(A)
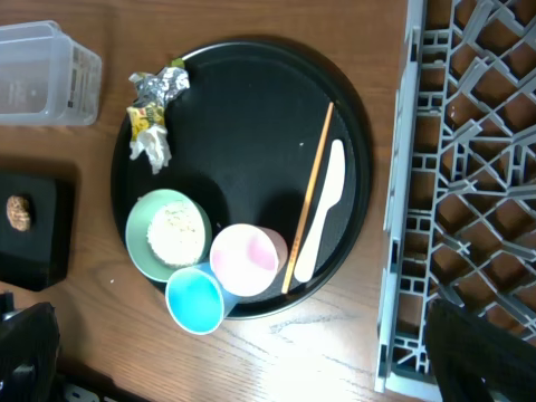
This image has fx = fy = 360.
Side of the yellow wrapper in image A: left.
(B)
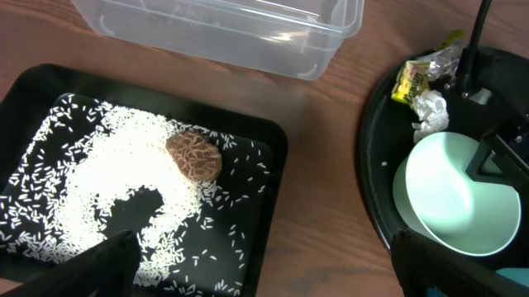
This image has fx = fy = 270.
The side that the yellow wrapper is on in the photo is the right.
